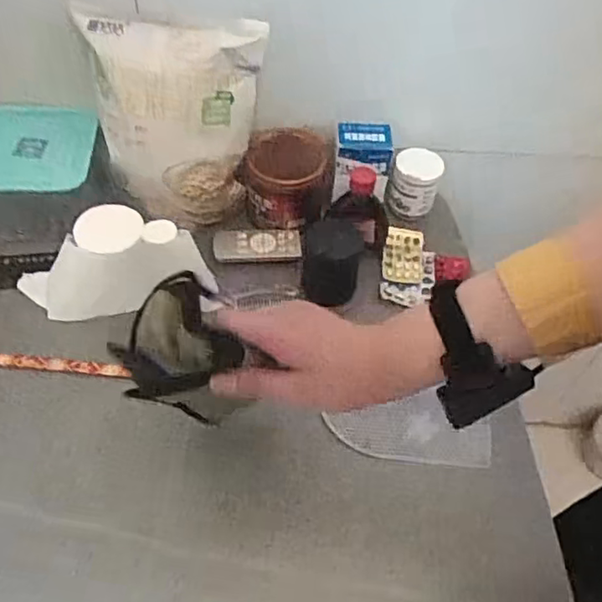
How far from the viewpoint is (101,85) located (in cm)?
70.7

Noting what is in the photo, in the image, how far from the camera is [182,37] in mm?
653

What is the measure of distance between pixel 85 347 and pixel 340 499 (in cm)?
33.8

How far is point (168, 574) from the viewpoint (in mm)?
587

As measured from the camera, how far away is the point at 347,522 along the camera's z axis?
2.015 feet

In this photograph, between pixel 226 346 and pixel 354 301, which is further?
pixel 354 301

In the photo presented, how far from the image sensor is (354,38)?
2.543ft

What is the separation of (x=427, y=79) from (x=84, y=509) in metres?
0.66

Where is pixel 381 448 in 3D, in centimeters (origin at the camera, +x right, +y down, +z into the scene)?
(8.3, 15.3, 64.4)

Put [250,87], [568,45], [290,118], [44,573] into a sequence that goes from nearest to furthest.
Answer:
[44,573] → [250,87] → [568,45] → [290,118]

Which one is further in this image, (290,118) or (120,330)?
(290,118)

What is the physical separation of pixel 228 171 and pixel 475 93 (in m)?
0.36

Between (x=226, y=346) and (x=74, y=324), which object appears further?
(x=74, y=324)

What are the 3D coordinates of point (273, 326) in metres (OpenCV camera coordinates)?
(-0.020, 0.018, 0.452)

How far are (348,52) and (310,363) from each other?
51.4 cm

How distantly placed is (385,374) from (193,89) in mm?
410

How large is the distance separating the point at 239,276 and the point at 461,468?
335mm

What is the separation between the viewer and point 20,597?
56.6cm

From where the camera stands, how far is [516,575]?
57.4cm

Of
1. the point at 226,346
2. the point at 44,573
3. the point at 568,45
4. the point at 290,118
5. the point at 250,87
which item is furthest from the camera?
the point at 290,118

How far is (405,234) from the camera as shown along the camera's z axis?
803mm

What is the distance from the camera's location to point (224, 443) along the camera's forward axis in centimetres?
64.0

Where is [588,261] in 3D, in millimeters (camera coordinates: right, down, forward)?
(191, -26, 413)
